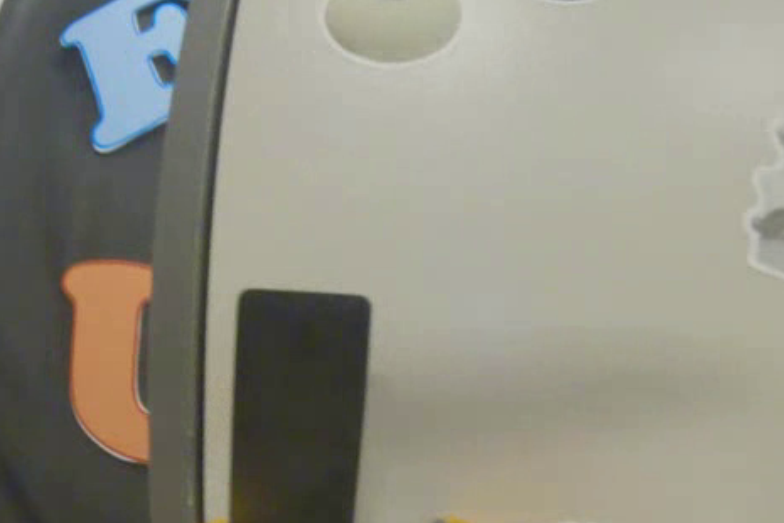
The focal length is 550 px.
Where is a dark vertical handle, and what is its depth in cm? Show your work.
Pixel: (304, 329)
Opposite edges: (232, 499), (353, 506)
Apparent span = √((353 − 232)² + (506 − 499)²) = 121 px
True span ≈ 3.0 cm
Distance from the camera = focal length × true span / apparent span = 550 × 3.0 / 121 = 13.6 cm
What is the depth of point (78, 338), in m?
0.700
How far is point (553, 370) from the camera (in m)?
0.150
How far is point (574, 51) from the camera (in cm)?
14.6
